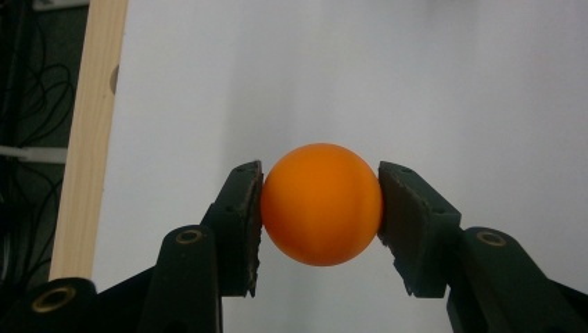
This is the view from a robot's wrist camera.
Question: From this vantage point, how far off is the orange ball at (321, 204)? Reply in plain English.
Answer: Around 7.4 cm.

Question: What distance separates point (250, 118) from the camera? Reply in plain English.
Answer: Roughly 31.8 cm.

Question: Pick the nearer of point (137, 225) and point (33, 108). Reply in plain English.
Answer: Point (137, 225) is nearer.

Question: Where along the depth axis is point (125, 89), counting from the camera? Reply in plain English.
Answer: Its depth is about 37.3 cm.

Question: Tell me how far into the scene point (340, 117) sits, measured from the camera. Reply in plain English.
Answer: Somewhere near 29.0 cm.

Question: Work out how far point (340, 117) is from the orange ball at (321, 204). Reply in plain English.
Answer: About 22.7 cm apart.

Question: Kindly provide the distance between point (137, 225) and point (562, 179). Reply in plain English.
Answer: The distance is about 40.9 cm.

